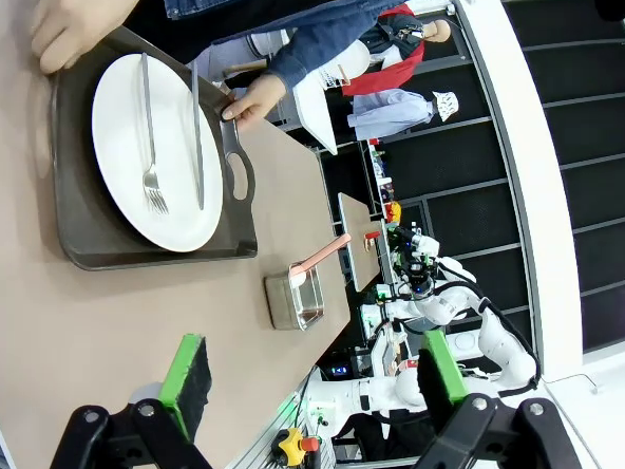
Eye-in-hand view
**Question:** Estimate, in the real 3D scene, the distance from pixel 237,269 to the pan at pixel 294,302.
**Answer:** 121 millimetres.

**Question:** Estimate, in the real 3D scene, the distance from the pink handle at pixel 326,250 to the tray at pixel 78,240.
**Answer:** 478 millimetres.

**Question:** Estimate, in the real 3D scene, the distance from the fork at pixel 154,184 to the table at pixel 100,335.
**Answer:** 190 millimetres.

